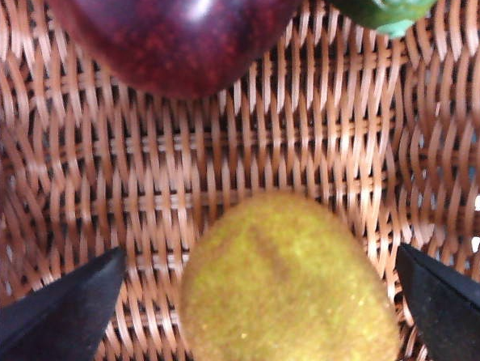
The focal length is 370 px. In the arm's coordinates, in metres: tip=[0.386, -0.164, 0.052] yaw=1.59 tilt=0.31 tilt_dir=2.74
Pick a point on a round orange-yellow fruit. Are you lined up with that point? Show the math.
Round orange-yellow fruit: pixel (288, 284)
Going straight down, the gripper lands at: (265, 255)
Offset right in the image ≈ 0.001 m
Offset up in the image ≈ 0.003 m
Image right, in the arm's axes = (cos(yaw), sin(yaw)) = (cos(1.59), sin(1.59)) = (-0.019, 1.000)
Image up, in the arm's axes = (-sin(yaw), cos(yaw)) = (-1.000, -0.019)
Move = offset right * image right + offset up * image up = 0.001 * (-0.019, 1.000) + 0.003 * (-1.000, -0.019) = (-0.003, 0.001) m
New position = tip + move = (0.386, -0.164) + (-0.003, 0.001) = (0.383, -0.163) m
Distance to move = sqrt((-0.003)^2 + 0.001^2) = 0.003 m
Lined up (within 0.02 m)? 0.003 < 0.02, so yes
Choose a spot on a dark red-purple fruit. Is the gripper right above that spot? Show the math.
Dark red-purple fruit: pixel (171, 26)
Going straight down, the gripper lands at: (265, 255)
Offset right in the image ≈ -0.025 m
Offset up in the image ≈ 0.062 m
Image right, in the arm's axes = (cos(yaw), sin(yaw)) = (cos(1.59), sin(1.59)) = (-0.019, 1.000)
Image up, in the arm's axes = (-sin(yaw), cos(yaw)) = (-1.000, -0.019)
Move = offset right * image right + offset up * image up = -0.025 * (-0.019, 1.000) + 0.062 * (-1.000, -0.019) = (-0.062, -0.026) m
New position = tip + move = (0.386, -0.164) + (-0.062, -0.026) = (0.324, -0.190) m
Distance to move = sqrt((-0.062)^2 + (-0.026)^2) = 0.067 m
Lined up (within 0.02 m)? 0.067 >= 0.02, so no
